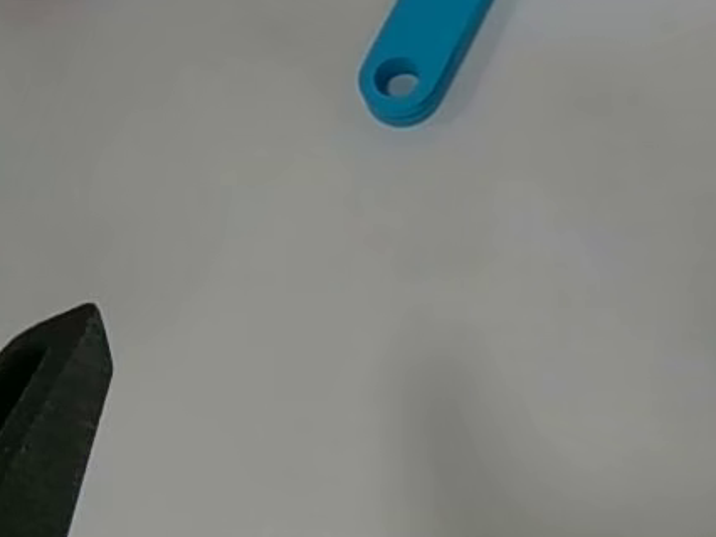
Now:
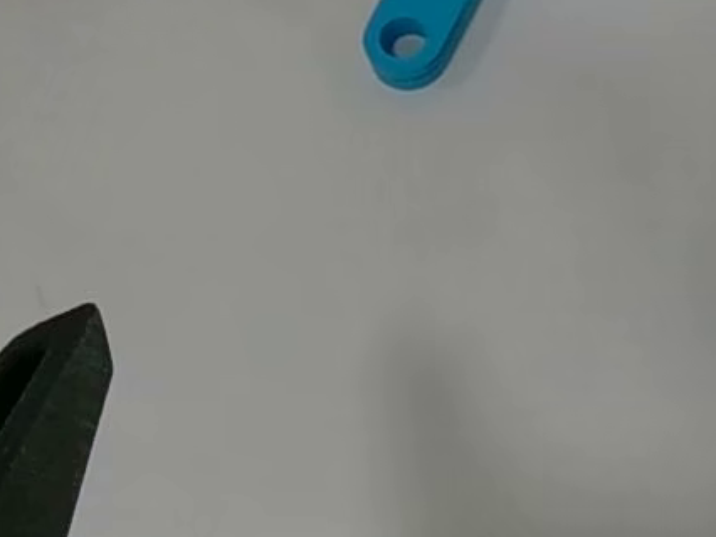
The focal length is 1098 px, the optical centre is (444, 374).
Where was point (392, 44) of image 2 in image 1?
[386, 83]
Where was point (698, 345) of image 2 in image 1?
[680, 372]
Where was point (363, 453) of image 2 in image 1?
[358, 476]
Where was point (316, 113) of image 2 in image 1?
[314, 149]
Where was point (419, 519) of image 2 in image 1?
out of view
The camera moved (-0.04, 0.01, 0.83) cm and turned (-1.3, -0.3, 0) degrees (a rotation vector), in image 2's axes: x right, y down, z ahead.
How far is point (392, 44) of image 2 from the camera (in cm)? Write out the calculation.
In image 1: (386, 83)
Lens distortion: small
With the camera's turn undone = (386, 83) rotated by (1.3, 0.3, 0) degrees = (391, 56)
Shift in y = 56 − 44 = 12 px
Pixels from centre = 56 − 374 = -318 px
Depth = (focal length × move down − pixels from centre × move ahead) / shift = (1098 × 0.01 − (-318) × 0.83) / 12 = (10.98 − (-263.94)) / 12 = 274.92 / 12 = 22.9 cm
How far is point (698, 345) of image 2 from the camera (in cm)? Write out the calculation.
In image 1: (680, 372)
Lens distortion: small
With the camera's turn undone = (680, 372) rotated by (1.3, 0.3, 0) degrees = (686, 347)
Shift in x = 686 − 698 = -12 px
Pixels from centre = 686 − 444 = 242 px
Depth = (focal length × move right − pixels from centre × move ahead) / shift = (1098 × (-0.04) − 242 × 0.83) / (-12) = (-43.92 − 200.86) / (-12) = -244.78 / (-12) = 20.4 cm
